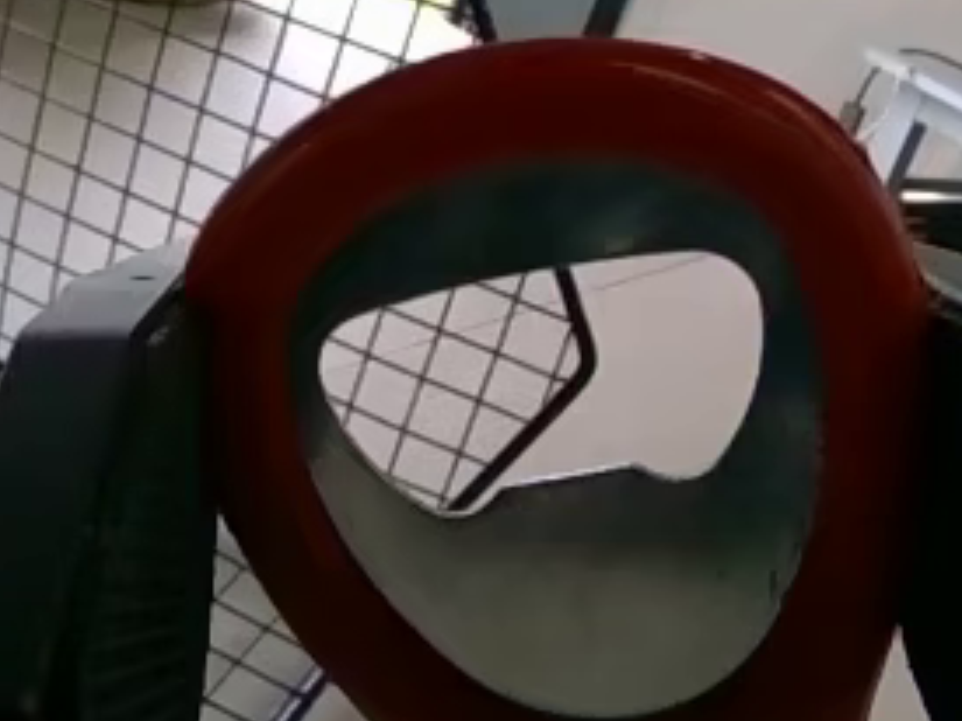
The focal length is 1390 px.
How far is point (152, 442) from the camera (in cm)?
7.5
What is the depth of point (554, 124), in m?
0.08
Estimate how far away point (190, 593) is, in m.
0.08
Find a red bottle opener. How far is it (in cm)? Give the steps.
Position in the image: (606, 635)
Endpoints: (222, 492), (900, 559)
Size in pixels = sqrt((900 - 222)^2 + (559 - 492)^2) = 681 px
Real size ≈ 4.2 cm
Depth = focal length * real size / size in pixels = 1390 * 4.2 / 681 = 8.6 cm
